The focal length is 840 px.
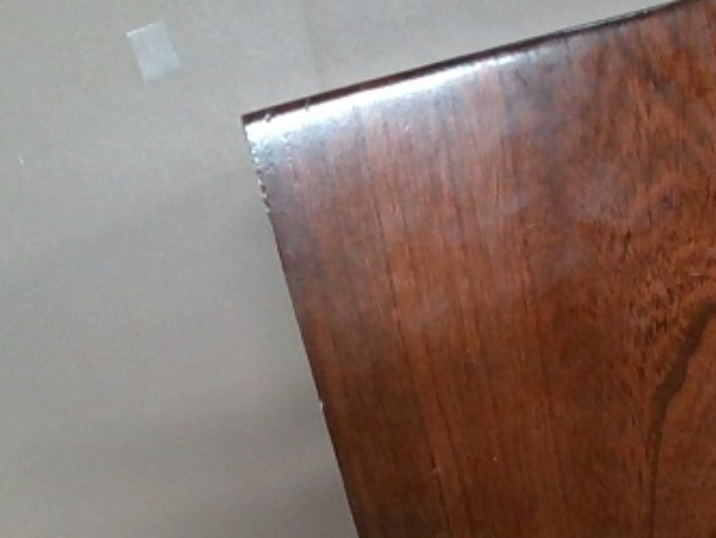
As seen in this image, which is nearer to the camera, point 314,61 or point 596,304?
point 596,304

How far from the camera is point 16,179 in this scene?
521 millimetres

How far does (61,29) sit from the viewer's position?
1.689 ft

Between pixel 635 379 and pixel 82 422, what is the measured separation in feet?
1.177

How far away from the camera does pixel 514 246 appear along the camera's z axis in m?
0.320

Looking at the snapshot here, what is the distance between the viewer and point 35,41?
515mm

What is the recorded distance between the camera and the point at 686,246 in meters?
0.322

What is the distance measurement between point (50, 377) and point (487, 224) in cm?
33.5

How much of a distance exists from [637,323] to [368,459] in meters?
0.118

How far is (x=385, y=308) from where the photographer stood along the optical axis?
12.61 inches

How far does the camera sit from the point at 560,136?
0.318 m

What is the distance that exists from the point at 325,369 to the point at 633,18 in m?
0.174

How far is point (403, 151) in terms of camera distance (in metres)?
0.316

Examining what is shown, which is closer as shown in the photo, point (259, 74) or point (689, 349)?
point (689, 349)

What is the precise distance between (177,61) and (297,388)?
0.213m

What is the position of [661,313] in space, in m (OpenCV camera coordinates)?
(0.118, 0.018, 0.323)

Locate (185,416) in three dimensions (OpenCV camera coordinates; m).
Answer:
(-0.111, 0.096, 0.534)

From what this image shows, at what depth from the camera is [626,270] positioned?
32.2 cm

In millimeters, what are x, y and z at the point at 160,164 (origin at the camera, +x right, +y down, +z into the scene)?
(-121, -63, 522)

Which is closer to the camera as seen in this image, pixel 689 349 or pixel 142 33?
pixel 689 349

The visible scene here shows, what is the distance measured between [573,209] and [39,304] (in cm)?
35.3
